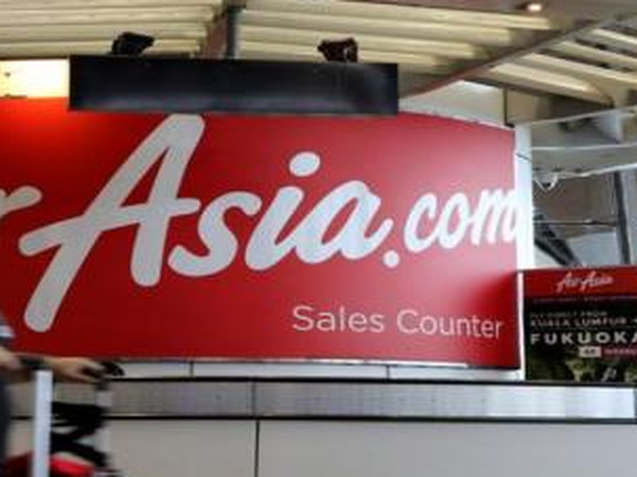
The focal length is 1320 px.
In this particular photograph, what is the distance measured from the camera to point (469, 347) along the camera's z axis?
30.5ft

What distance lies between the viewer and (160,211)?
338 inches

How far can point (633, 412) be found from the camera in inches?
246

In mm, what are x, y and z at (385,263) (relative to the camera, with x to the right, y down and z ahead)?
(446, 171, 8963)

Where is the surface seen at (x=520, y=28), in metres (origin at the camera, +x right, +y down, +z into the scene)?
(1.19, -1.25, 8.13)

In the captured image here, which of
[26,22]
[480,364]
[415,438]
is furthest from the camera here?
[480,364]

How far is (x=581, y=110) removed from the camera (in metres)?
9.91

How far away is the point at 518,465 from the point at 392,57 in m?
3.62

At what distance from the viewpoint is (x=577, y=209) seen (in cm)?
1608

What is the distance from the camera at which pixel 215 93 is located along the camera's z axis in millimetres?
7665

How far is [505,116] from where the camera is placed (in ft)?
32.5

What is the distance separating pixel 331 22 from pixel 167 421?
3324 millimetres

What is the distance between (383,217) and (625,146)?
297 cm

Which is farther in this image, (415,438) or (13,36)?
(13,36)

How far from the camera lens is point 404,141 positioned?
9.19 metres

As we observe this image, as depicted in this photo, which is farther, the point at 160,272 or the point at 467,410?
the point at 160,272

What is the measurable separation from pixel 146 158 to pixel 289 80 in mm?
1392

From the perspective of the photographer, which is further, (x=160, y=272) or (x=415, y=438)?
(x=160, y=272)

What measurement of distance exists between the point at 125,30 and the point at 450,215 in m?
2.65

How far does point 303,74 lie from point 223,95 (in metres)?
0.48

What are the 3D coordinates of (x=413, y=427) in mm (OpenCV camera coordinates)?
(416, 840, 5916)

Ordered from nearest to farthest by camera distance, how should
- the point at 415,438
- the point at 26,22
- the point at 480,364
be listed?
the point at 415,438 → the point at 26,22 → the point at 480,364

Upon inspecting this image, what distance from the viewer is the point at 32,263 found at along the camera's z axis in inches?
334
